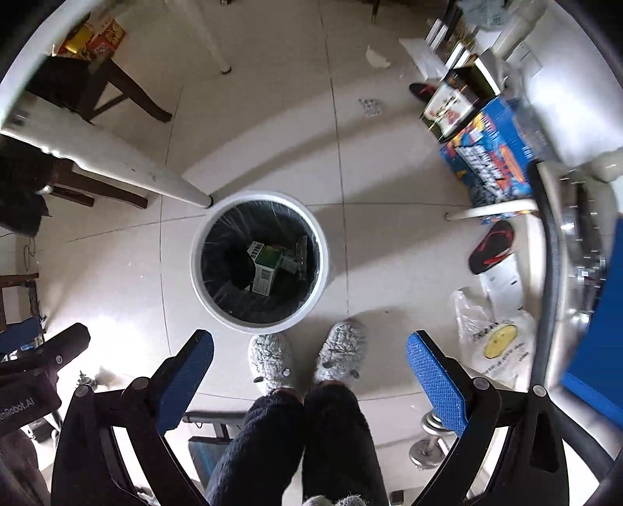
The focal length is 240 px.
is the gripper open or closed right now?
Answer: The gripper is open.
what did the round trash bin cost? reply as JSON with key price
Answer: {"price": "can't tell from the photo"}
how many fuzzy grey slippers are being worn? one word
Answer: Two
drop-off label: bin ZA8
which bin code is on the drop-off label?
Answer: Bin ZA8
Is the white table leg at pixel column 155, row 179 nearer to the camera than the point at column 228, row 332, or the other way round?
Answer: the white table leg at pixel column 155, row 179
